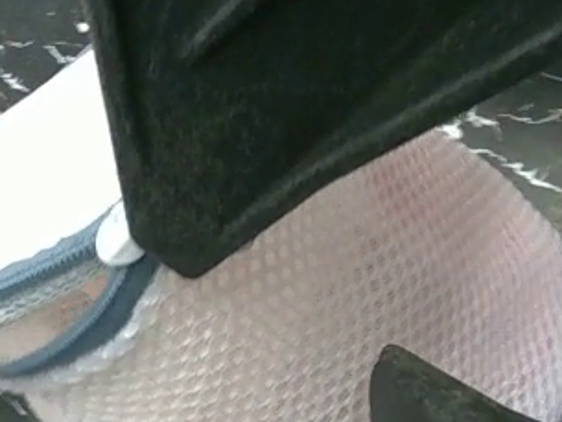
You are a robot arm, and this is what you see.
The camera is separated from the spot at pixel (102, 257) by 0.12 metres.
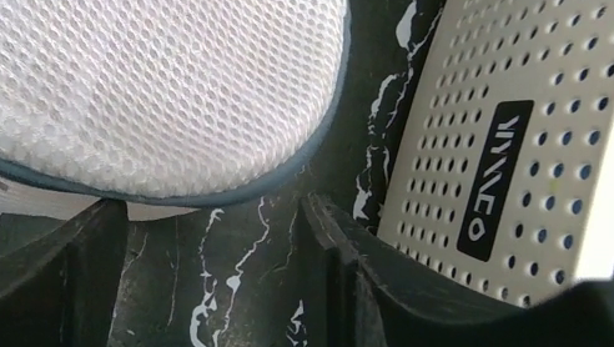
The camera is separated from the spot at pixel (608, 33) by 0.16 metres.
